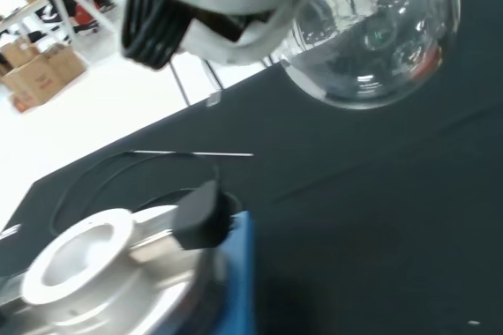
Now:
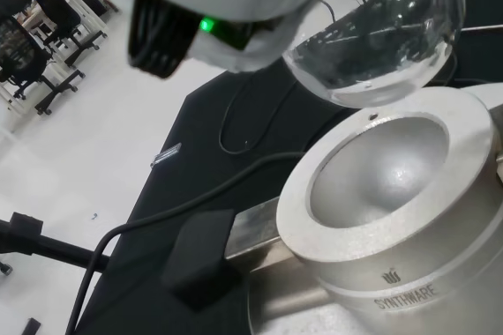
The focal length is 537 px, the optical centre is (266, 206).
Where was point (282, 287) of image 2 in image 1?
[31, 325]
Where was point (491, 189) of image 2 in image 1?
[127, 263]
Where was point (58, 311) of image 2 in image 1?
out of view
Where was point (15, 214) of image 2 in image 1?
out of view
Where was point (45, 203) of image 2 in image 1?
out of view
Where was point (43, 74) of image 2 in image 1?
out of view
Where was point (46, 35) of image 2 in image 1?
out of view
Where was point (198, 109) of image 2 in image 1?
[40, 195]
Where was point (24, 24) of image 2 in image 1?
out of view
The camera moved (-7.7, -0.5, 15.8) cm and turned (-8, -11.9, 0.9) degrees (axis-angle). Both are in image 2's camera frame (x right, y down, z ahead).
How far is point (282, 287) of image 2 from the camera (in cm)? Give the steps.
Same point in image 1: (31, 325)
Lens distortion: small
Corrected for the turn = (31, 325) rotated by (8, 11.9, -0.9) degrees = (159, 245)
Disparity in x = 159 - 282 = -123 px
Pixels from centre = 159 - 266 = -107 px
Depth = (focal length * move right - pixels from centre * move ahead) / disparity = (537 * (-7.7) - (-107) * 15.8) / (-123) = (-4134.9 - (-1690.6)) / (-123) = -2444.3 / (-123) = 19.9 cm
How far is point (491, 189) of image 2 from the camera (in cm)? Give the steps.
Same point in image 1: (127, 263)
Lens distortion: small
Corrected for the turn = (127, 263) rotated by (8, 11.9, -0.9) degrees = (242, 188)
Disparity in x = 242 - 491 = -249 px
Pixels from centre = 242 - 266 = -24 px
Depth = (focal length * move right - pixels from centre * move ahead) / disparity = (537 * (-7.7) - (-24) * 15.8) / (-249) = (-4134.9 - (-379.2)) / (-249) = -3755.7 / (-249) = 15.1 cm
